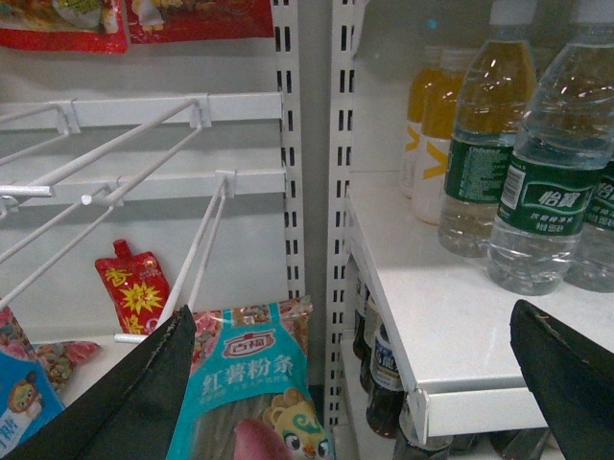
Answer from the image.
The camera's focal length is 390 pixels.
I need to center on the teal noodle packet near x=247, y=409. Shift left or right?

Left.

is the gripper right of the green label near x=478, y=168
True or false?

False.

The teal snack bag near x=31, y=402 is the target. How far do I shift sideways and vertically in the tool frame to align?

29.2 cm to the left / 26.7 cm down.

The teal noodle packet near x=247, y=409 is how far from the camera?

About 46.0 cm.

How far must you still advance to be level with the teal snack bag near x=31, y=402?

About 17.2 cm.

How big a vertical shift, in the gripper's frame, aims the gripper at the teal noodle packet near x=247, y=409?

34.2 cm down.

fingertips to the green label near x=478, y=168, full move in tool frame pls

13.6 cm to the right / 5.0 cm down / 24.8 cm forward.

